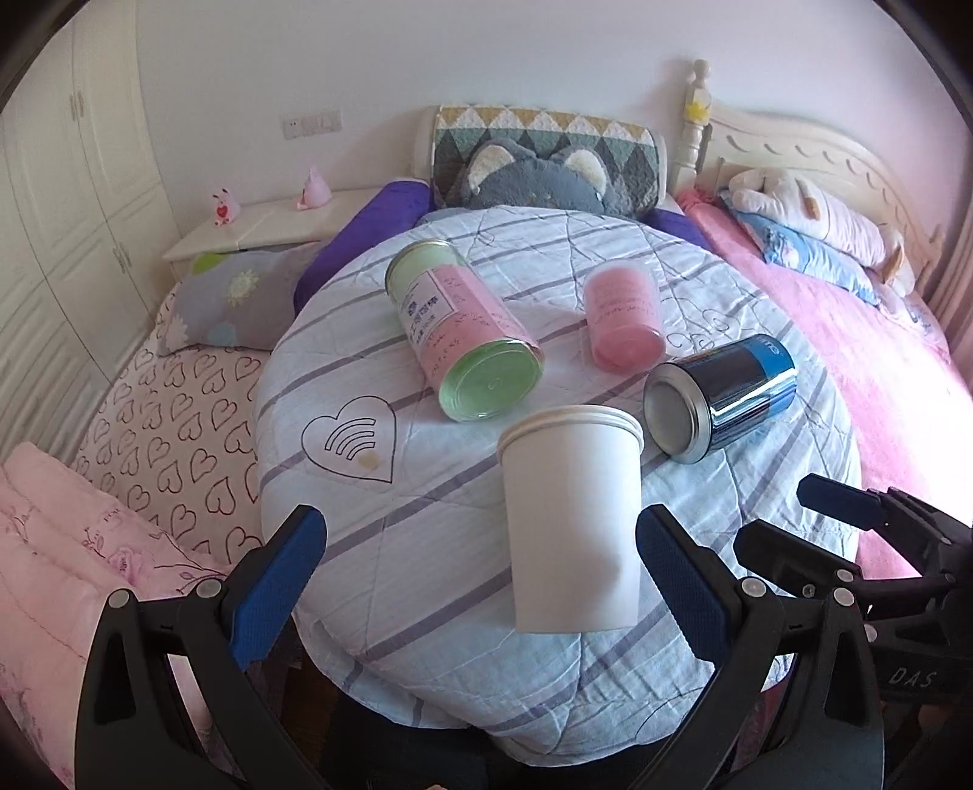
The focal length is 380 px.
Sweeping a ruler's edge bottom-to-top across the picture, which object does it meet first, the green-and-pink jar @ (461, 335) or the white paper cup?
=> the white paper cup
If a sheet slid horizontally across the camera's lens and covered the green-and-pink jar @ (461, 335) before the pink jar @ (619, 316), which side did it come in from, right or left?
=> left
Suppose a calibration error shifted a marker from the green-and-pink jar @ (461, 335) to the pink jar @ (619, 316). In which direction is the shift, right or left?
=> right
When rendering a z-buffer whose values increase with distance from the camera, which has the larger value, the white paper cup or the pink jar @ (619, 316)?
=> the pink jar
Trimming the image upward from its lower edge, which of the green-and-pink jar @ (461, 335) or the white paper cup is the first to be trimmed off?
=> the white paper cup
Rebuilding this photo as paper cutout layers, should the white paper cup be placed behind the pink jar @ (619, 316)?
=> no
